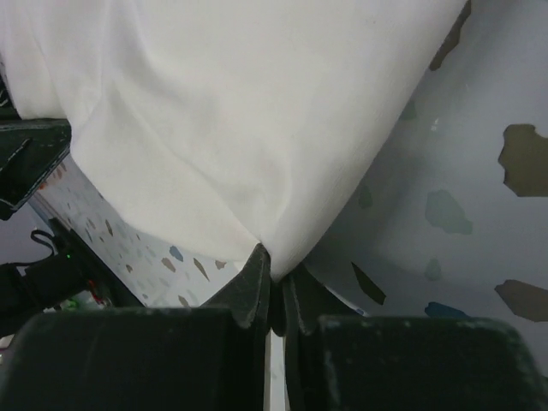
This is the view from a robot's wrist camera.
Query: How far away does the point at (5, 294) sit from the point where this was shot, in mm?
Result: 385
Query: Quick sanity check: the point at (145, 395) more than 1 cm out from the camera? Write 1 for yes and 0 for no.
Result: 1
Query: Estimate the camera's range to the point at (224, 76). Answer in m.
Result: 0.124
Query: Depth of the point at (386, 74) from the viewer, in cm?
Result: 8.5
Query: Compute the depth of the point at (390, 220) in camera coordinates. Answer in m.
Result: 0.109
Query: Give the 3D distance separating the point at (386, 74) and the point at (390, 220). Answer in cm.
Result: 4.6
